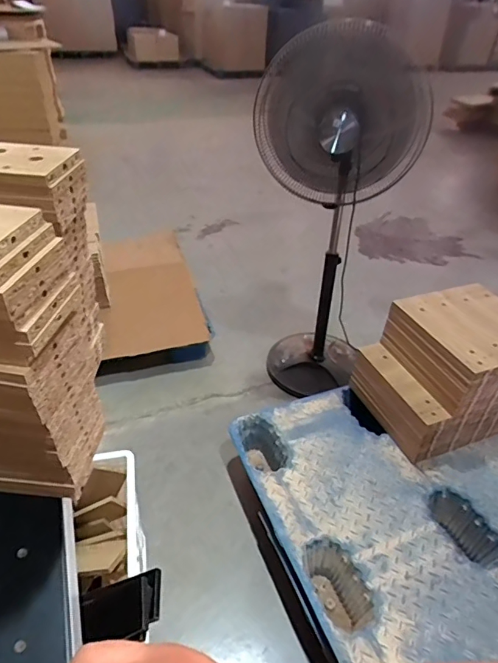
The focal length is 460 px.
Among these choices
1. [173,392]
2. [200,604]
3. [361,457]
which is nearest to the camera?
[200,604]

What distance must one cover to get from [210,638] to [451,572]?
63.9 centimetres

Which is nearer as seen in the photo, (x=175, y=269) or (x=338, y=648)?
(x=338, y=648)

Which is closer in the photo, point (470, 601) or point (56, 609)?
point (56, 609)

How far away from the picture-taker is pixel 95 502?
3.917 feet

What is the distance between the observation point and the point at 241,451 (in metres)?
1.44

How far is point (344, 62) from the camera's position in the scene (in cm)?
101.4

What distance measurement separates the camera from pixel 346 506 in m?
1.30

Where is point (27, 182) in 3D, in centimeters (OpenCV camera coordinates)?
(-21.1, -14.2, 44.0)

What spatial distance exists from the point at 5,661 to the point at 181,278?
181.4cm

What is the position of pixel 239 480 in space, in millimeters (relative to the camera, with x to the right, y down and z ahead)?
(-32, 501, 1547)

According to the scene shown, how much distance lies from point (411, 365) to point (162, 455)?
2.838ft

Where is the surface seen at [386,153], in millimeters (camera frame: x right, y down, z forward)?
(338, -436, 1131)

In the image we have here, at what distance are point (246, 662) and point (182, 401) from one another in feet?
3.00

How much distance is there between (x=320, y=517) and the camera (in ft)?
4.18

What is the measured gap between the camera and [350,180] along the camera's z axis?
1.43 meters

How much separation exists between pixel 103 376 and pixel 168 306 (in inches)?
18.48

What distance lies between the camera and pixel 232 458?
1610 millimetres

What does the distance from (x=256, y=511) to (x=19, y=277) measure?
119.7 centimetres

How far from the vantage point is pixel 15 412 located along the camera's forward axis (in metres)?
0.39

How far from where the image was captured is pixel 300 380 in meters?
1.90

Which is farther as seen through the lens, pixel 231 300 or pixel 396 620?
pixel 231 300

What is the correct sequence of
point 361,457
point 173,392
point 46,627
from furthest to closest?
1. point 173,392
2. point 361,457
3. point 46,627
